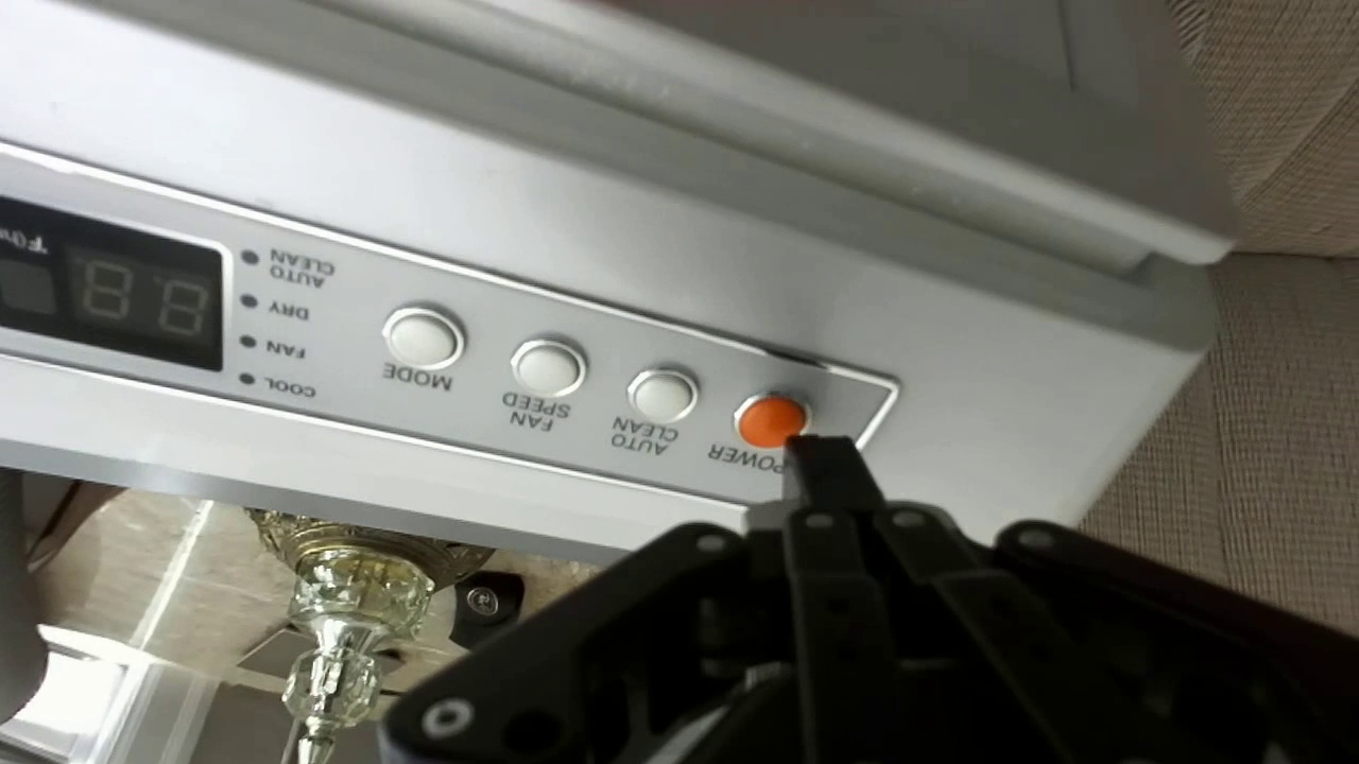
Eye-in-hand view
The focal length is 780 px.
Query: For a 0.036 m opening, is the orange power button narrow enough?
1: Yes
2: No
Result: 1
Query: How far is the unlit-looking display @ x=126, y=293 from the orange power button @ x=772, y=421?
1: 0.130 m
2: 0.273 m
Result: 1
